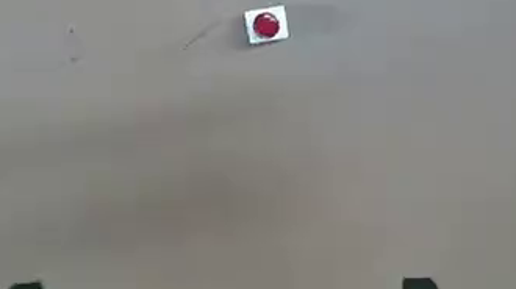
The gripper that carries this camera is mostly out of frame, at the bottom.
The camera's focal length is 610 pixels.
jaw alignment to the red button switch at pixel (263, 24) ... right by 7 mm / up by 52 mm
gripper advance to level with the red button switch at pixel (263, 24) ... 425 mm
